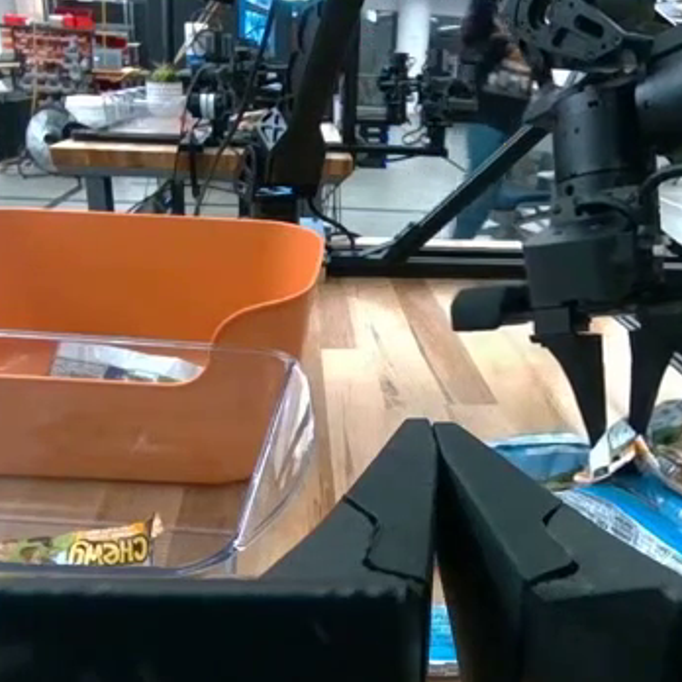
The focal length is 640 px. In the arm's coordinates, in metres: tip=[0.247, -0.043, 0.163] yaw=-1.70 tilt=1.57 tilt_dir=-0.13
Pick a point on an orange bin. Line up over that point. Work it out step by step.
Orange bin: pixel (193, 281)
Where the gripper would land: below the picture
Gap right in the picture ≈ -0.162 m
Gap up in the picture ≈ 0.399 m
Picture right, in the arm's axes = (cos(yaw), sin(yaw)) = (cos(-1.70), sin(-1.70)) = (-0.129, -0.992)
Picture up, in the arm's axes = (-sin(yaw), cos(yaw)) = (0.992, -0.129)
Move = gap right · picture right + gap up · picture up = -0.162 · (-0.129, -0.992) + 0.399 · (0.992, -0.129) = (0.417, 0.109) m
Goal = tip + move = (0.247, -0.043) + (0.417, 0.109) = (0.664, 0.066) m
Distance to move = √(0.417² + 0.109²) = 0.431 m
Already lined up (within 0.02 m)? 0.431 ≥ 0.02, so no
